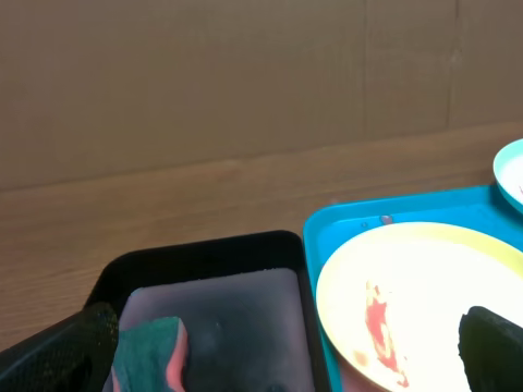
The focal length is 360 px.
The yellow-green plate at (440, 299), relative to the gripper: left side or right side?
Answer: right
How far does the hand need to go straight ahead to be even with the yellow-green plate at (440, 299) in centimeters? Number only.
Answer: 15.9
